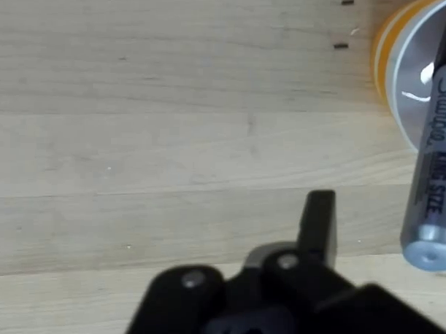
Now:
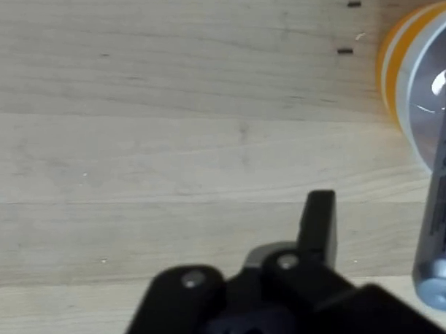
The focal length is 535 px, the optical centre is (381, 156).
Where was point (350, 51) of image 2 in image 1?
[346, 45]
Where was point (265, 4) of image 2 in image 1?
[266, 6]
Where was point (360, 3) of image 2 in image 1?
[353, 1]
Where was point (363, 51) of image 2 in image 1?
[357, 45]
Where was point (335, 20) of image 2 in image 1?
[330, 17]
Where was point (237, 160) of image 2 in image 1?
[246, 150]
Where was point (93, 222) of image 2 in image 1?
[118, 211]
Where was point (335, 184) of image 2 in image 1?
[336, 169]
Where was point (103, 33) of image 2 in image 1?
[120, 38]
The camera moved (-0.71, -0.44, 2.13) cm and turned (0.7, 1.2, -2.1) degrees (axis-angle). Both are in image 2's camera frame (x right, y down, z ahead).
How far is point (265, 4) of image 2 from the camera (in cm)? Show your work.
Match in image 1: (266, 6)
Lens distortion: small
Without the rotation = (266, 6) rotated by (-0.7, -1.2, 2.1) degrees = (260, 8)
Parallax in x = 260 − 265 = -5 px, too small to triangulate
Depth ≈ 24.0 cm
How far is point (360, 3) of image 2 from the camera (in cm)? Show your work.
Match in image 1: (353, 1)
Lens distortion: small
Without the rotation = (353, 1) rotated by (-0.7, -1.2, 2.1) degrees = (347, 7)
Parallax in x = 347 − 360 = -13 px
Pixels from centre = 347 − 381 = -34 px
Depth = (focal length × move right − pixels from centre × move ahead) / parallax = (535 × (-0.71) − (-34) × 2.13) / (-13) = (-379.85 − (-72.42)) / (-13) = -307.43 / (-13) = 23.6 cm
